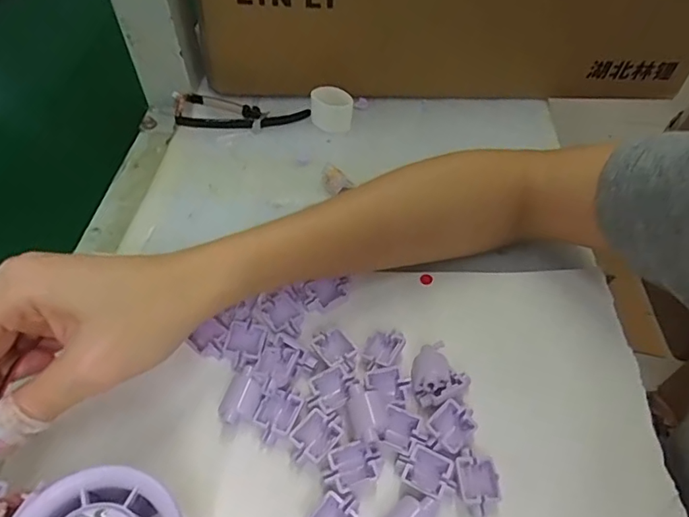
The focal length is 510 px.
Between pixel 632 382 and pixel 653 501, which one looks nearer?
pixel 653 501

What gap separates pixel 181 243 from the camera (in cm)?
33.3

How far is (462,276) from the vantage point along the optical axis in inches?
12.30

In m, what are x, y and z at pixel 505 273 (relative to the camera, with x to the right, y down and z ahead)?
(0.101, 0.010, 0.312)

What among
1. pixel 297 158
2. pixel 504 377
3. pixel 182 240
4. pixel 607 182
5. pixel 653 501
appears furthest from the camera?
pixel 297 158

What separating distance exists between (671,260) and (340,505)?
191 millimetres

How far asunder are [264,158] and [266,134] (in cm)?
2.4

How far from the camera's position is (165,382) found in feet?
0.885

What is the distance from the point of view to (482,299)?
305 mm

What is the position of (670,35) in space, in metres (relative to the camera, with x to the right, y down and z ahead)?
(0.331, -0.226, 0.497)

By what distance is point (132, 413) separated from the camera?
0.257m

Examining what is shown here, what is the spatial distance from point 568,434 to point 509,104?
0.284 meters

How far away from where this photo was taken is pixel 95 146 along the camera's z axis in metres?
0.773

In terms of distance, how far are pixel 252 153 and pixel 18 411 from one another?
238 millimetres

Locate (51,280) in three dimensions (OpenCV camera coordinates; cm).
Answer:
(-11.3, 0.9, 20.3)

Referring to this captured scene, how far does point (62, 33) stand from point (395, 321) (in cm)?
64.5

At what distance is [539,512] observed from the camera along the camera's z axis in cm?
23.4

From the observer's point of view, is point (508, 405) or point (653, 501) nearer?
point (653, 501)

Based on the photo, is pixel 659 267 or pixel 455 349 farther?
pixel 455 349

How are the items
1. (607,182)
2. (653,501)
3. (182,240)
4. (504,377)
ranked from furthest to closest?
(182,240)
(504,377)
(607,182)
(653,501)

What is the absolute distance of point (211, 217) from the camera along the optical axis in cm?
34.4

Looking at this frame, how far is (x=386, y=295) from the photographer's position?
306 mm

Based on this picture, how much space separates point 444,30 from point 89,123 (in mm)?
521
